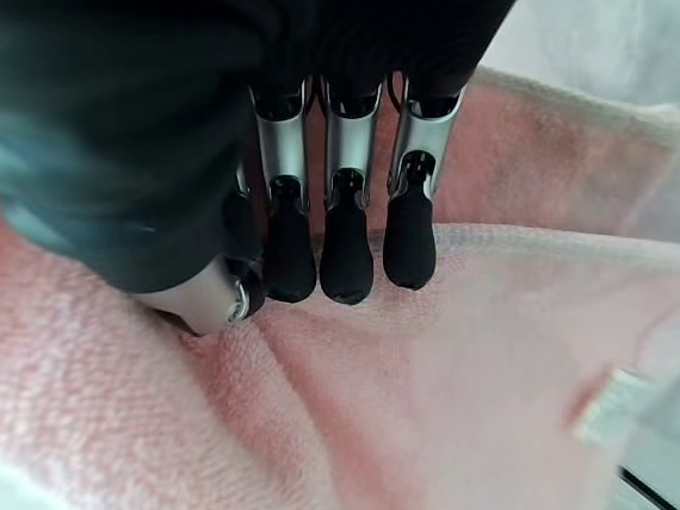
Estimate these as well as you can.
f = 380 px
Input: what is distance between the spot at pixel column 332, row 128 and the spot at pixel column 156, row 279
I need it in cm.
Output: roughly 6.2 cm
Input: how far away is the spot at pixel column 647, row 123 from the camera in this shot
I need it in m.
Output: roughly 0.165 m
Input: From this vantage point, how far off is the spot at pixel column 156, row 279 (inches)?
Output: roughly 2.8 in
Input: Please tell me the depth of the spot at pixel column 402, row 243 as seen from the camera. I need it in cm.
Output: roughly 11.6 cm
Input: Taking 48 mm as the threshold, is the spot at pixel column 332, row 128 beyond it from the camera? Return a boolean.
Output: true
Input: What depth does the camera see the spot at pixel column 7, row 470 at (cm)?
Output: roughly 7.8 cm
